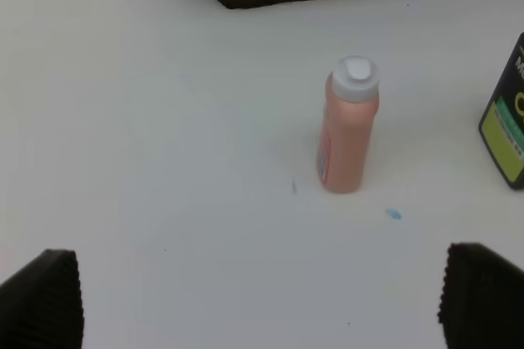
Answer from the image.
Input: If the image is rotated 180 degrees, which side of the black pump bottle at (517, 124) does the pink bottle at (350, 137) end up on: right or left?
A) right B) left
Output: A) right
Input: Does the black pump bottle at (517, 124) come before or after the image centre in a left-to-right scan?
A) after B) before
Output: A) after
